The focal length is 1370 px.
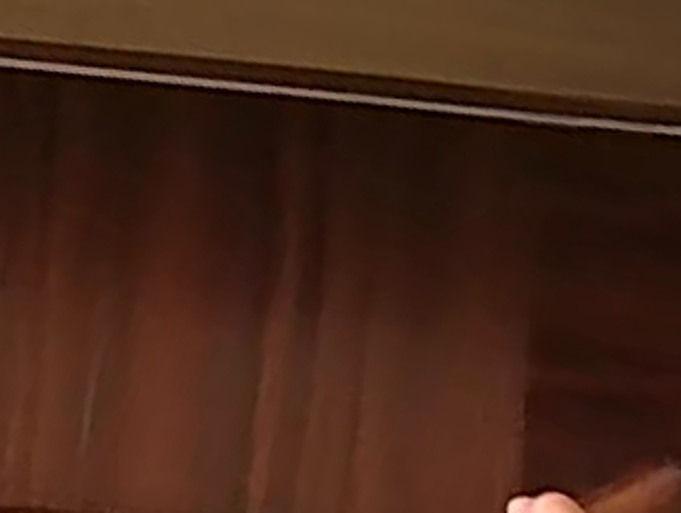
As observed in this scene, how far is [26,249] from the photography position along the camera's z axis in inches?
35.97

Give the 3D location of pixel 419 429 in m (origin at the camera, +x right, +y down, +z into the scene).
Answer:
(0.050, 0.112, 0.900)

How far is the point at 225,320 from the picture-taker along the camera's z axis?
92.4 cm

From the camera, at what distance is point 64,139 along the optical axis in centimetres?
92.5

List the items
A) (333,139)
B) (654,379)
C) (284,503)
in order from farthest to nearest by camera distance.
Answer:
(654,379) > (333,139) > (284,503)

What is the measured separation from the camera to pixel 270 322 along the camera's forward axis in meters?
0.902

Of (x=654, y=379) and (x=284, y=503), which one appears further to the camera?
(x=654, y=379)

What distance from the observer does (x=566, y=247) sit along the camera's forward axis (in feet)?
4.359

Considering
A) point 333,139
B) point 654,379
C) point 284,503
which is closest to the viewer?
point 284,503

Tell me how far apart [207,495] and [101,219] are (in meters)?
0.198

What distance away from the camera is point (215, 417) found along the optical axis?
0.903 metres

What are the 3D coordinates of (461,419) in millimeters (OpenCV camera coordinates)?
(78, 106, 912)

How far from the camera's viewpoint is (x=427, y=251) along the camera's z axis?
89.5 cm

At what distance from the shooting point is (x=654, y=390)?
4.463 ft

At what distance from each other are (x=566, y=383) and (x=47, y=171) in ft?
2.097

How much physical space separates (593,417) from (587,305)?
0.112 m

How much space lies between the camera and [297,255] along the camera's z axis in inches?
35.65

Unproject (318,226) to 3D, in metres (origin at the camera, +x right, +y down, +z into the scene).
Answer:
(-0.015, -0.020, 0.912)

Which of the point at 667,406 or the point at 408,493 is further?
the point at 667,406

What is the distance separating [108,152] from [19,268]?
0.099 m

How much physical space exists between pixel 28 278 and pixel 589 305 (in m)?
0.629

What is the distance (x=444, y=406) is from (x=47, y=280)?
0.277 m
